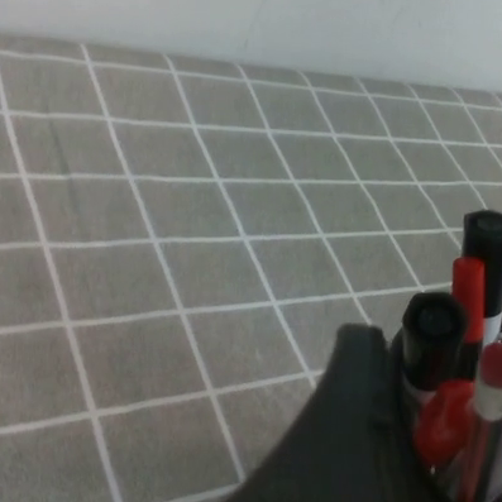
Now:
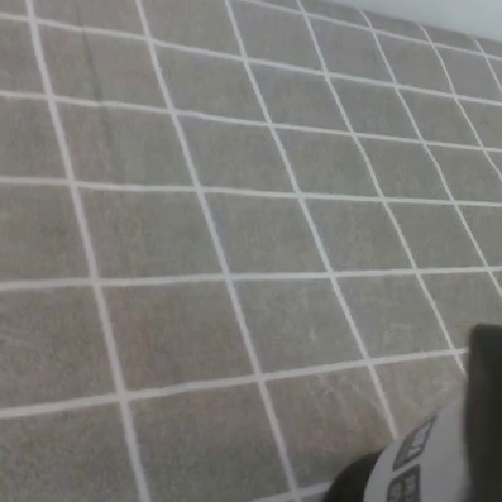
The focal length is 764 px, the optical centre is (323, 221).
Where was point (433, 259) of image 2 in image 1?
[368, 283]
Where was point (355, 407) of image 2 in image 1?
[297, 411]
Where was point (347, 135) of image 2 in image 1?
[288, 183]
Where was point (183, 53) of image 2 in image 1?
[139, 127]
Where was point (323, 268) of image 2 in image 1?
[267, 298]
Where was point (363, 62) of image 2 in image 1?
[303, 117]
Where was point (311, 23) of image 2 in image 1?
[254, 88]
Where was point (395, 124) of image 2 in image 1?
[333, 169]
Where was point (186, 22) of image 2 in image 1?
[141, 99]
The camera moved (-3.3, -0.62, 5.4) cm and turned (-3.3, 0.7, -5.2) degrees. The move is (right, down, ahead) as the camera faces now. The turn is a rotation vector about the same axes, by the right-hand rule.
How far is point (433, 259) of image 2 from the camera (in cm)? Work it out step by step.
Match in image 1: (368, 283)
Lens distortion: small
With the camera's turn undone = (368, 283) rotated by (3.3, -0.7, 5.2) degrees = (355, 242)
Shift in x = 355 - 433 = -78 px
Pixels from centre = 355 - 323 = 32 px
Depth = (focal length * move right - pixels from centre * move ahead) / shift = (764 * (-3.3) - 32 * 5.4) / (-78) = (-2521.2 - 172.8) / (-78) = -2694 / (-78) = 34.5 cm
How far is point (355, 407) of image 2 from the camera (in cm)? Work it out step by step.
Match in image 1: (297, 411)
Lens distortion: small
With the camera's turn undone = (297, 411) rotated by (3.3, -0.7, 5.2) degrees = (273, 362)
Shift in x = 273 - 355 = -82 px
Pixels from centre = 273 - 323 = -50 px
Depth = (focal length * move right - pixels from centre * move ahead) / shift = (764 * (-3.3) - (-50) * 5.4) / (-82) = (-2521.2 - (-270)) / (-82) = -2251.2 / (-82) = 27.5 cm
